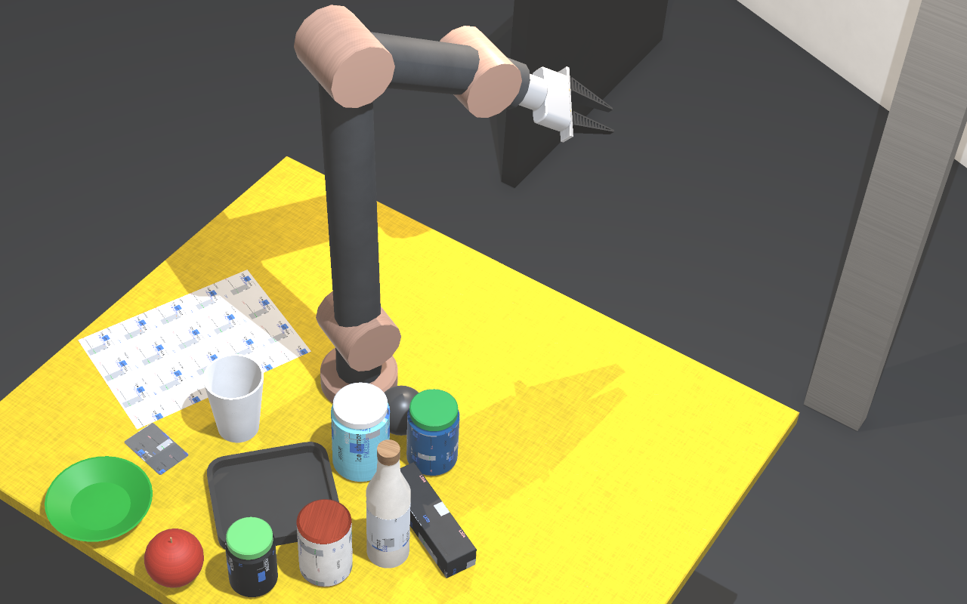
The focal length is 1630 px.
Prompt: Check if the spot at pixel (532, 71) is closer to camera than the spot at pixel (122, 337). Write 1 for yes and 0 for no.
Response: 0

Prompt: How far is the jar near (358, 429) from me, looking through this camera (centimeters)? Roughly is fine. Say it as you would aloud.
Response: Two hundred twenty-nine centimetres

Prompt: Quick one: depth of the bottle near (387, 510) (centimeters)? Roughly is fine. Say it as you would aloud.
Response: Two hundred seventeen centimetres

Prompt: So how far away from us is the spot at pixel (131, 469) in this picture (centimeters)? Roughly is fine. Say it as you would aloud.
Response: Two hundred thirty-five centimetres

Prompt: How long would a straight line from the jar near (358, 429) to the bottle near (387, 510) be (centimeters)? Roughly is fine. Say it as you would aloud.
Response: Sixteen centimetres

